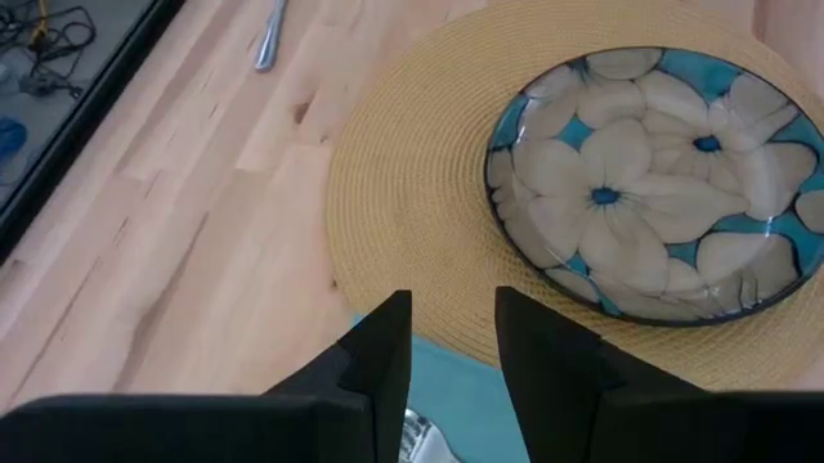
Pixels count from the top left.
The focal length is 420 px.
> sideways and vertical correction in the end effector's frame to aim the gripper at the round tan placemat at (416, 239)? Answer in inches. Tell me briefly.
You'd move 0.4 inches left and 2.1 inches down.
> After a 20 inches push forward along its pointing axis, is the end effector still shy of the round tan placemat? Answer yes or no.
no
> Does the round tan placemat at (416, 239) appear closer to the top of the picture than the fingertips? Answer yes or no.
Yes.
